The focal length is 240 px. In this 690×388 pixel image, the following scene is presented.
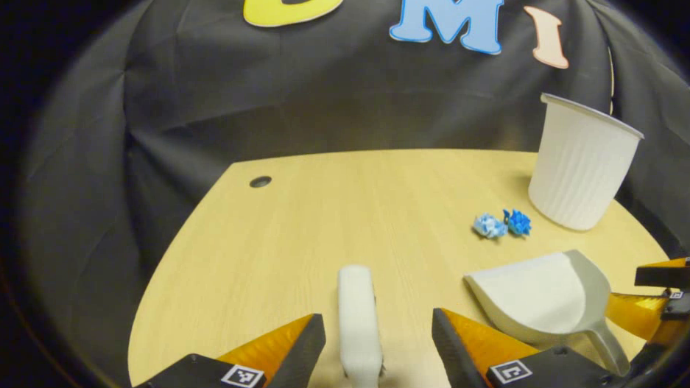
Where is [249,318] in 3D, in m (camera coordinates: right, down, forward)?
(-0.121, 0.165, 0.230)

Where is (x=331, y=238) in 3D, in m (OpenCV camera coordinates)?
(-0.021, 0.079, 0.359)

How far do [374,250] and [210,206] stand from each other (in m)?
0.367

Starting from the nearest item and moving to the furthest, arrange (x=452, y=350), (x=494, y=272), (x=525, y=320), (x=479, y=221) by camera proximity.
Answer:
1. (x=452, y=350)
2. (x=525, y=320)
3. (x=494, y=272)
4. (x=479, y=221)

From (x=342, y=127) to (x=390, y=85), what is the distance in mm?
185

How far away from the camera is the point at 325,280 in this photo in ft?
0.934

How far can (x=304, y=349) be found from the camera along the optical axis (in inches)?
3.83

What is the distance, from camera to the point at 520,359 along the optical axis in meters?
0.052

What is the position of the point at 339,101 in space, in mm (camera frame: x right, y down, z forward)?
(-19, -278, 580)

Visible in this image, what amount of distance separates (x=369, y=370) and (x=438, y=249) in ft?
0.773

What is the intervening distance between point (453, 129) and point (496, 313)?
58.8 centimetres

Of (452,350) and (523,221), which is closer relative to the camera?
(452,350)

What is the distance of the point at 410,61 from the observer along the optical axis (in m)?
0.505

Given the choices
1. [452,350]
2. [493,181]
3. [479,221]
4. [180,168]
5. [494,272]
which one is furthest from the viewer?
[180,168]

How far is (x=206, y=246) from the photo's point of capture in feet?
1.145

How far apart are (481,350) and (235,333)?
25.8 cm

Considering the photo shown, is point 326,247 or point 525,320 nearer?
point 525,320

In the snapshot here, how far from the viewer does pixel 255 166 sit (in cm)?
63.1

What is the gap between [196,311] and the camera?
230 millimetres

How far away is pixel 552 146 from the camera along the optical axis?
306 millimetres

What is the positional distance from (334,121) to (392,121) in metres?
0.157

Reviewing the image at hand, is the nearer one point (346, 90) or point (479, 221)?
point (479, 221)

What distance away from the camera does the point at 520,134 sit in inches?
23.64
